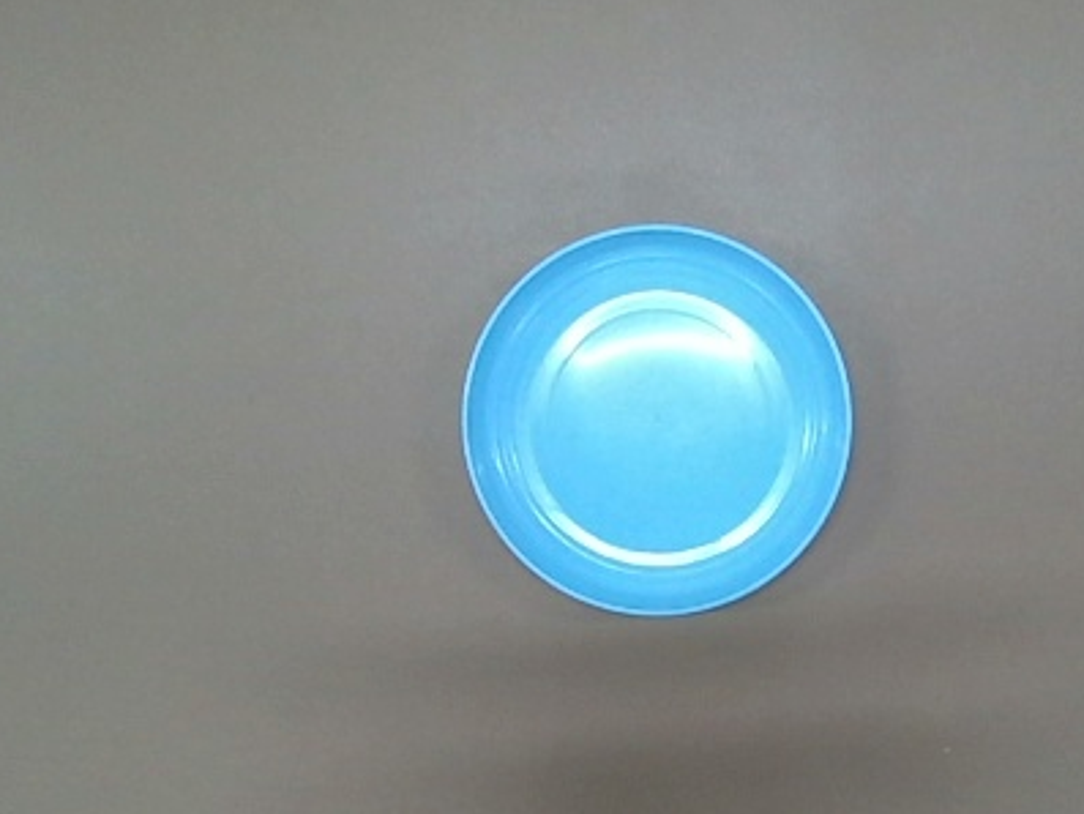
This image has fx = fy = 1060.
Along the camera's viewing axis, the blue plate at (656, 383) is 55.0 cm out.
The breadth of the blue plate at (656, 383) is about 19.5 cm.
